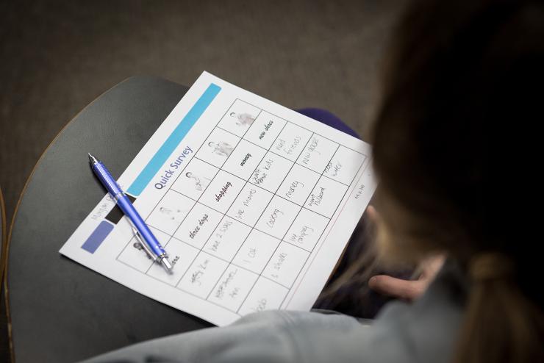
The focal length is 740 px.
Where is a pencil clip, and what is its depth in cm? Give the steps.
Position in the image: (144, 245)
Endpoints: (132, 227), (154, 261)
Size in pixels = sqrt((154 - 132)**2 + (261 - 227)**2) = 40 px
Physical size ~ 3.9 cm
Distance = focal length * physical size / size in pixels = 740 * 3.9 / 40 = 72.2 cm
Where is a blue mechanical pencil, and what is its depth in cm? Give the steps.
Position in the image: (131, 215)
Endpoints: (89, 153), (170, 271)
Size in pixels = sqrt((170 - 89)**2 + (271 - 153)**2) = 143 px
Physical size ~ 13.9 cm
Distance = focal length * physical size / size in pixels = 740 * 13.9 / 143 = 71.9 cm
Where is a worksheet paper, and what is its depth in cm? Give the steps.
Position in the image: (231, 206)
Endpoints: (62, 253), (370, 164)
Size in pixels = sqrt((370 - 62)**2 + (253 - 164)**2) = 321 px
Physical size ~ 32.3 cm
Distance = focal length * physical size / size in pixels = 740 * 32.3 / 321 = 74.5 cm
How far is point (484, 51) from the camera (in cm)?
48.2
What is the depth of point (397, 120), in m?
0.516
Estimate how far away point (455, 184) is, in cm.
51.0
